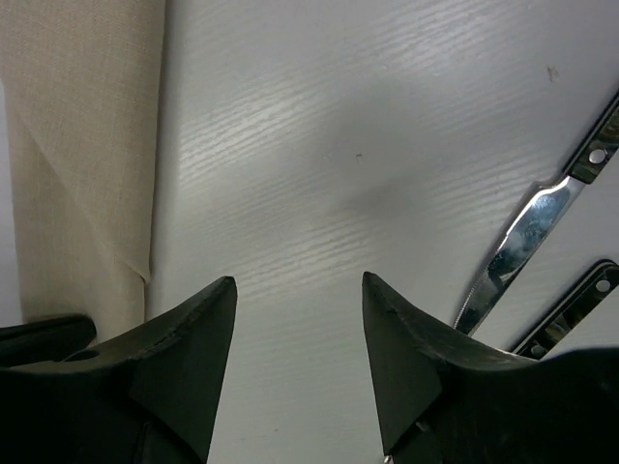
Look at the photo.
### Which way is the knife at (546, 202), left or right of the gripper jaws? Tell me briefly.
right

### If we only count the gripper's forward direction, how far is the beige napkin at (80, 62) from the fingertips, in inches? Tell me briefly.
Roughly 4.2 inches.

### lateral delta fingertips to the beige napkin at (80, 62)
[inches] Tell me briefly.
From here, 4.3 inches to the left.

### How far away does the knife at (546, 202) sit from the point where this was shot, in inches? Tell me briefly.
Around 7.2 inches.

